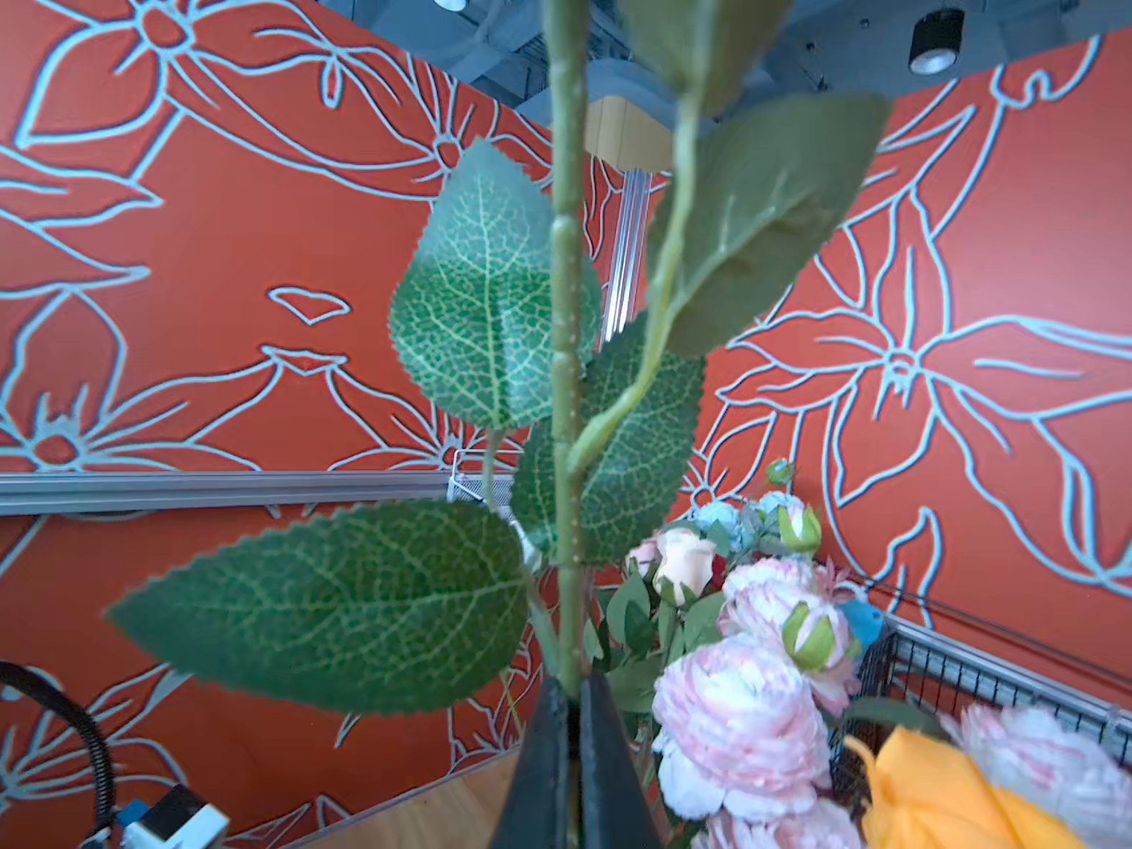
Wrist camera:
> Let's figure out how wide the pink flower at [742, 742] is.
2.8 inches
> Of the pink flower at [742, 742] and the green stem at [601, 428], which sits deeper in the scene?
The pink flower
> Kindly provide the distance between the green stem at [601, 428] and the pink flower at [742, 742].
7.1 inches
